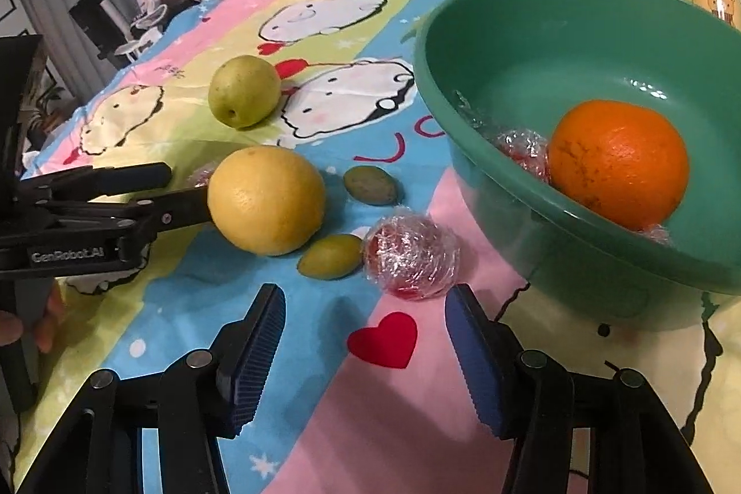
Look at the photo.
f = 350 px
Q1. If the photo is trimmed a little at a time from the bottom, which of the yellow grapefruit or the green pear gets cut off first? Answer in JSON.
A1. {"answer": "the yellow grapefruit"}

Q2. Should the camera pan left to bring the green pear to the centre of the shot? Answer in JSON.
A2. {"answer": "yes"}

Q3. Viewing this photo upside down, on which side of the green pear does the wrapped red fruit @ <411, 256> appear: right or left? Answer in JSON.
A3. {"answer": "left"}

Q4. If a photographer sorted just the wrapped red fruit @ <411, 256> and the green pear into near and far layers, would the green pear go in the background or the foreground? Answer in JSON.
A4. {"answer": "the background"}

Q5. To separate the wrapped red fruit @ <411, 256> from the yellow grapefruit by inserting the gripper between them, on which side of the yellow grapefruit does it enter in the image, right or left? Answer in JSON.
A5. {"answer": "right"}

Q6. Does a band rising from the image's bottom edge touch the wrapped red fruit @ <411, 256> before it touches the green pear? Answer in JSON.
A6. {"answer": "yes"}

